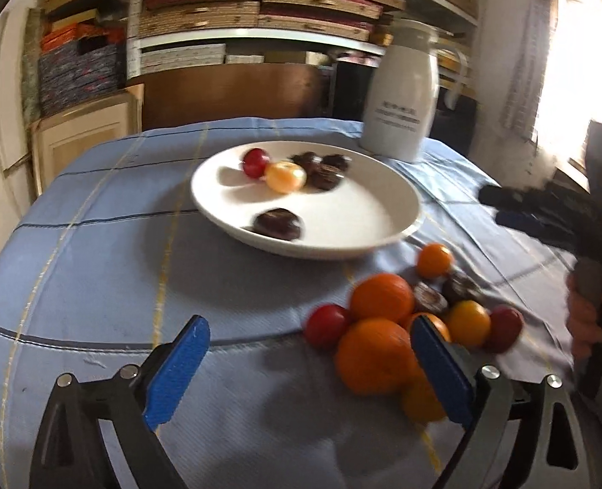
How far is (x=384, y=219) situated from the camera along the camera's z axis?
281 mm

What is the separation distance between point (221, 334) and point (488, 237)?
1.151ft

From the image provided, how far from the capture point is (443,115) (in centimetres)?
131.1

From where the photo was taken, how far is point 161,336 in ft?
0.51

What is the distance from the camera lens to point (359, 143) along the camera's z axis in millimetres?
513

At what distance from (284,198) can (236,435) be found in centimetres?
24.3

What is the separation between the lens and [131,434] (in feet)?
0.13

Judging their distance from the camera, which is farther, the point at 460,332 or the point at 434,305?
the point at 434,305

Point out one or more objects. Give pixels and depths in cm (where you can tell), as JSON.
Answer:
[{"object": "white jug", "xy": [400, 96], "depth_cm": 39.7}, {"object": "red fruit", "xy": [255, 162], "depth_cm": 29.3}, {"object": "white plate", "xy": [355, 240]}, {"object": "pale orange fruit", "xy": [286, 177], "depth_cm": 28.3}]

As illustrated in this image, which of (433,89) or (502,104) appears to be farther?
(502,104)

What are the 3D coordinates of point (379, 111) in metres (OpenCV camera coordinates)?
(0.147, -0.254, 0.433)

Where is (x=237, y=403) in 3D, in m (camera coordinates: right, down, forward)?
(-0.038, 0.094, 0.129)

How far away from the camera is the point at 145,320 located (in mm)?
163

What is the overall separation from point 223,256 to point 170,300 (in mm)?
64

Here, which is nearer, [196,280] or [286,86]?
[196,280]

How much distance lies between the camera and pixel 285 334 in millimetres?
171

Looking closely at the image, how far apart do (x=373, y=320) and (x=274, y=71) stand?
3.893 ft

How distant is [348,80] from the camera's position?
1.03m
